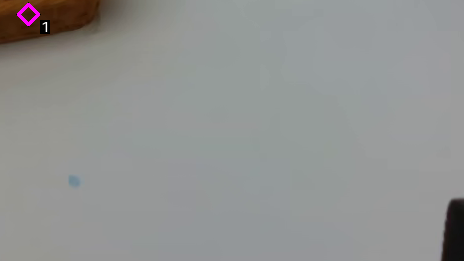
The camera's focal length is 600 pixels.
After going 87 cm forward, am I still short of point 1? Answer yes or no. no
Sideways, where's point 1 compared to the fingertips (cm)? 13.8 cm left.
